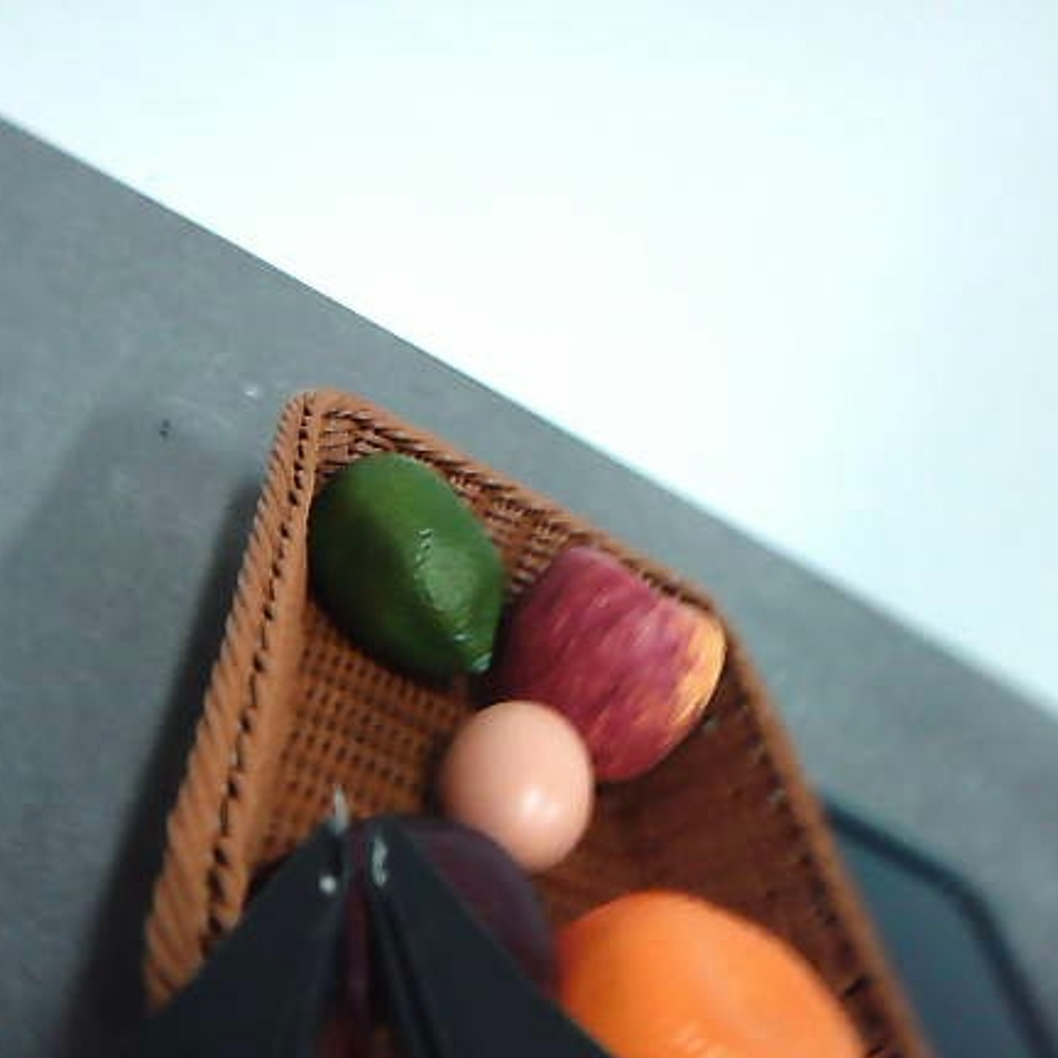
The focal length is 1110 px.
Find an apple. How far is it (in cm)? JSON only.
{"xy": [611, 657], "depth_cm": 35.1}
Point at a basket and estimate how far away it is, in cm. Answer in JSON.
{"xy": [260, 735], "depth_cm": 23.2}
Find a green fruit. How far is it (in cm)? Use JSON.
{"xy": [405, 566], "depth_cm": 35.9}
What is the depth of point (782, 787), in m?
0.35
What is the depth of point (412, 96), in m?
0.65
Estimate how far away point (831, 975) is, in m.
0.30
